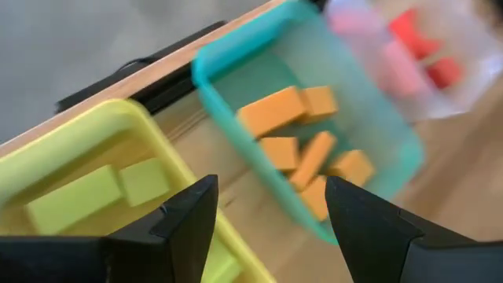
The green blocks located at (93, 196) are the target. How far do I shift sideways and vertically to align? Answer: Left 13.8 centimeters, down 5.3 centimeters
Say whether the arm needs to shift left or right to align with the red blocks located at (405, 28). Answer: Right
Would moving the gripper 50 centimeters in its pointing direction leave it still before the red blocks located at (405, 28)? (yes/no) Answer: No
Along the approach direction, how far is the green blocks located at (93, 196) past the fingertips? Answer: 7.9 centimeters
How far would my fingertips travel in a straight line to get to the orange blocks located at (270, 112)? Answer: 13.1 centimeters
For the gripper to line up with the red blocks located at (405, 28), what vertical move in the gripper's own frame is needed? Answer: Up 8.2 centimeters
